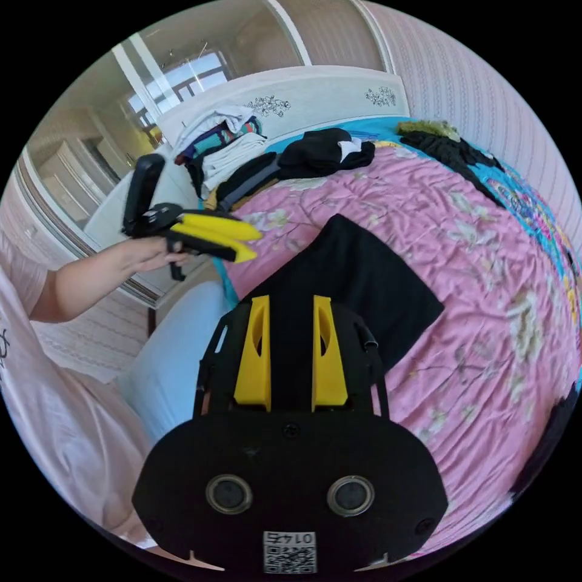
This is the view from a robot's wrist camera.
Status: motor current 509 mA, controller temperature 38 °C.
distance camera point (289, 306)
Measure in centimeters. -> 27.7 cm
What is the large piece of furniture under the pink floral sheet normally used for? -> Sleeping or resting
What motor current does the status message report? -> The motor current is reported as 509 mA.
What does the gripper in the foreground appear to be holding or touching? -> It appears to be at the edge of a piece of black fabric.
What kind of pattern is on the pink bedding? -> A floral pattern
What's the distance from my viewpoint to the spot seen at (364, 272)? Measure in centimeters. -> 25.1 cm
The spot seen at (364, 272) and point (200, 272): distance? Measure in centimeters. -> 162.2 cm
